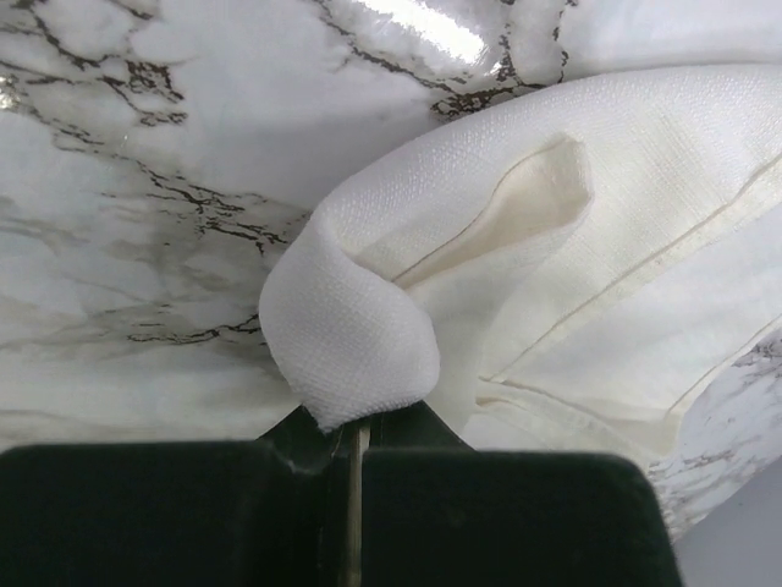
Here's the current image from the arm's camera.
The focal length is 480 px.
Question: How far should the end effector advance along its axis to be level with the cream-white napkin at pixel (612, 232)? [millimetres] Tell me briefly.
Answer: Roughly 41 millimetres.

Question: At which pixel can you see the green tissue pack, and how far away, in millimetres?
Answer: I can't find the green tissue pack in this picture.

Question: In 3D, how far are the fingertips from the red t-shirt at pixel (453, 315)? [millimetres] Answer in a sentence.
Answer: I can't tell, because I don't see any red t-shirt.

